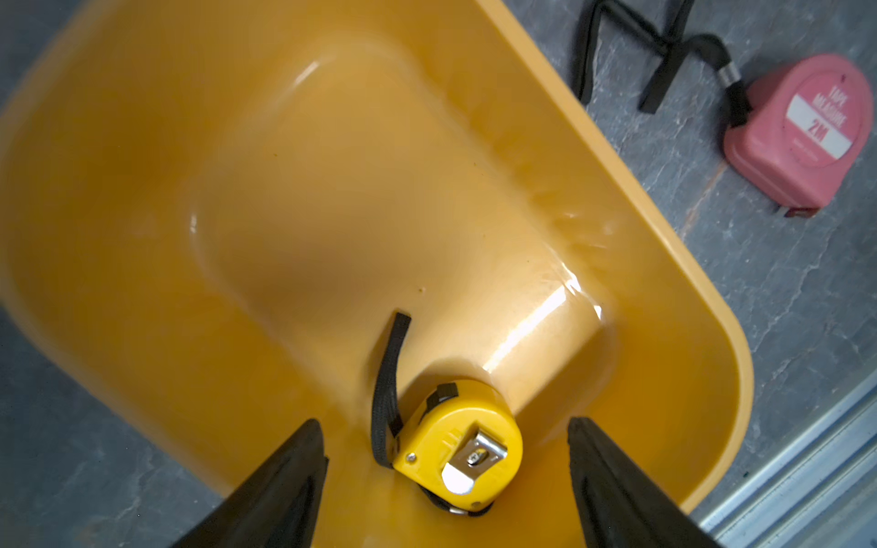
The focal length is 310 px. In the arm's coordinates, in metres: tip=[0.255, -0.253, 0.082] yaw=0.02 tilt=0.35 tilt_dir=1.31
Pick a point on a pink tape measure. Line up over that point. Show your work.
Pink tape measure: pixel (796, 147)
Going straight down, the gripper lands at: (429, 346)
Error right in the picture ~ 0.185 m
Error up in the picture ~ 0.096 m
Picture right, in the arm's axes = (cos(yaw), sin(yaw)) = (cos(0.02), sin(0.02)) = (1.000, 0.020)
Picture up, in the arm's axes = (-sin(yaw), cos(yaw)) = (-0.020, 1.000)
Move = error right * picture right + error up * picture up = 0.185 * (1.000, 0.020) + 0.096 * (-0.020, 1.000) = (0.183, 0.100) m
New position = tip + move = (0.255, -0.253) + (0.183, 0.100) = (0.438, -0.153) m
Distance to move = sqrt(0.183**2 + 0.100**2) = 0.209 m
Lined up already (within 0.02 m)? 0.209 >= 0.02, so no
